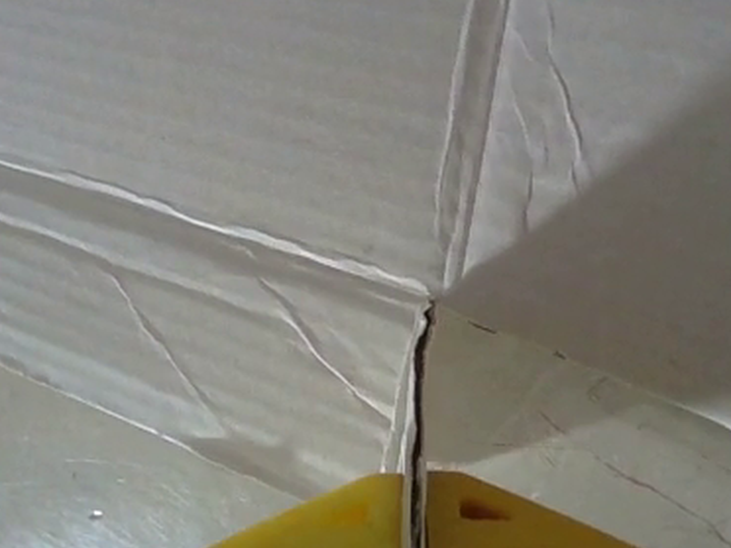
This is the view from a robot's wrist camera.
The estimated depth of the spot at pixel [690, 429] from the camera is 102 millimeters.
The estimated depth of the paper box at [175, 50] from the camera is 125 millimeters.
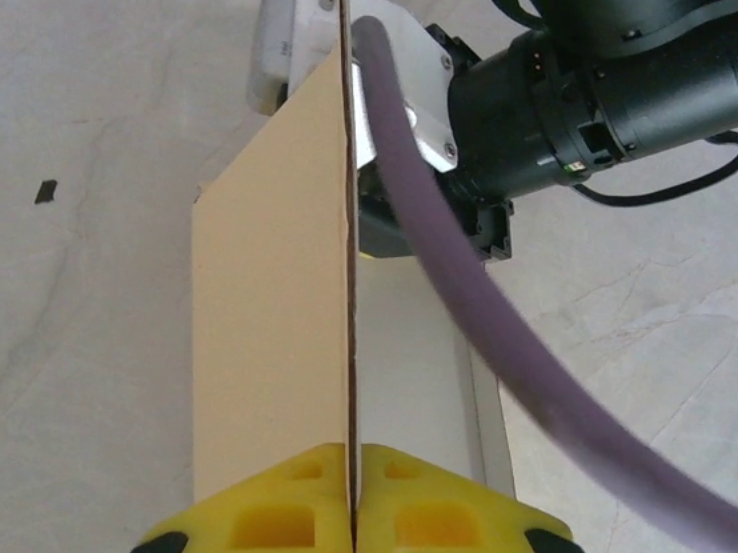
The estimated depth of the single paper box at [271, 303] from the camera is 139 millimeters.
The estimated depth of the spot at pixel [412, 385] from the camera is 267 millimeters.
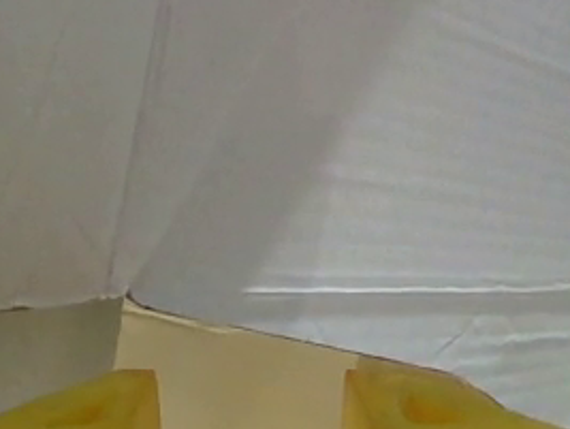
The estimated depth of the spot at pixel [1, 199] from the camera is 105 millimeters.
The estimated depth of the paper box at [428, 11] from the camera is 159 millimeters.
